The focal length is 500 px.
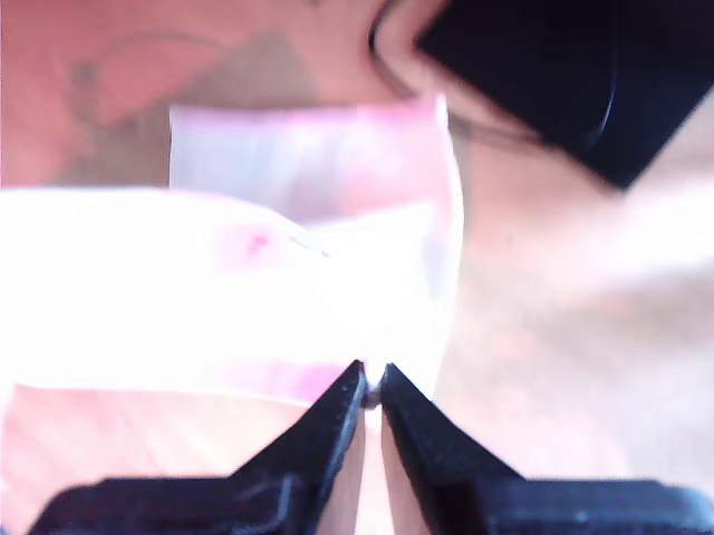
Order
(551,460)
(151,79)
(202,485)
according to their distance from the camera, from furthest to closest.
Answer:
(151,79) → (551,460) → (202,485)

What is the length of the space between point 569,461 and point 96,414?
1.036 ft

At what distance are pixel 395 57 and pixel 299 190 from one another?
120 millimetres

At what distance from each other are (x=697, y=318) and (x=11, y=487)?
475 mm

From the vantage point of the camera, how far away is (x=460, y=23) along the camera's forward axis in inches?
14.22

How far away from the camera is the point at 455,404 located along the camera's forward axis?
331 millimetres

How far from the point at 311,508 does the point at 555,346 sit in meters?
0.294

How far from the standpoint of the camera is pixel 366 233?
34.7 centimetres

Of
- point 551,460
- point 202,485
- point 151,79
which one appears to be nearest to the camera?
point 202,485

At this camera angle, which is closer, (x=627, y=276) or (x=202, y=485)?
(x=202, y=485)

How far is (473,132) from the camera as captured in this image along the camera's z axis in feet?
1.168

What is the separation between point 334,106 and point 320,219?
85mm

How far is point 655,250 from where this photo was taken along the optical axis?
33.3 centimetres

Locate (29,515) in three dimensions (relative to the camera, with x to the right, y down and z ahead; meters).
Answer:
(-0.230, 0.169, 0.345)

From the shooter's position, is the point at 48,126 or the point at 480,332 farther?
the point at 48,126

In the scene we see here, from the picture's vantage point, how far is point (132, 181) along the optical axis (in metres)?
0.375

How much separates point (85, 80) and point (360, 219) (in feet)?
0.794

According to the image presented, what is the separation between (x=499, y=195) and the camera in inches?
13.69

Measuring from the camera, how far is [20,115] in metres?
0.392

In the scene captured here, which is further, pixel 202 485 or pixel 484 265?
pixel 484 265

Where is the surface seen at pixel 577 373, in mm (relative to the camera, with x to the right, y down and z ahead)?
(137, 67, 326)

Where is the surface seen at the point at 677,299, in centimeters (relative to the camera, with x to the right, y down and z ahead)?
(20.2, 1.9, 32.7)

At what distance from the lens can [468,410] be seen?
1.080 feet
